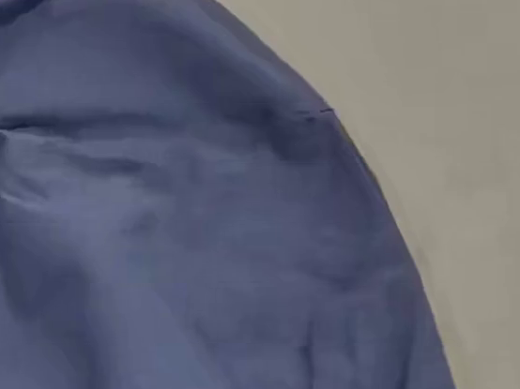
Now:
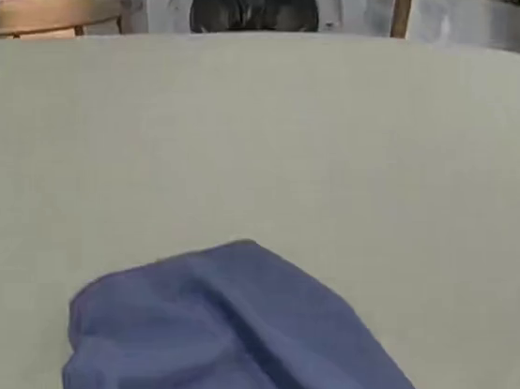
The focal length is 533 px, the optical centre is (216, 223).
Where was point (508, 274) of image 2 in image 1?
[466, 72]
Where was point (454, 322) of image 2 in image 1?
[375, 145]
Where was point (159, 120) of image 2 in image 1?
out of view
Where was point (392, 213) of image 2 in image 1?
out of view
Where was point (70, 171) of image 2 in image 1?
out of view
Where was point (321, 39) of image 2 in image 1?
out of view
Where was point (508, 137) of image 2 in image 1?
out of view
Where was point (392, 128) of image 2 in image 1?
out of view
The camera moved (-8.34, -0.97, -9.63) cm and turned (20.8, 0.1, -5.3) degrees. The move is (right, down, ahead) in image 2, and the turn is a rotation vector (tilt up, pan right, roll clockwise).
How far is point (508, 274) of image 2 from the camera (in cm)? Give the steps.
Match in image 1: (466, 72)
Lens distortion: too large to triangulate
Depth ~ 34.9 cm
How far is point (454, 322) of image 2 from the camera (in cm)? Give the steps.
Match in image 1: (375, 145)
Lens distortion: too large to triangulate
Depth ~ 31.0 cm
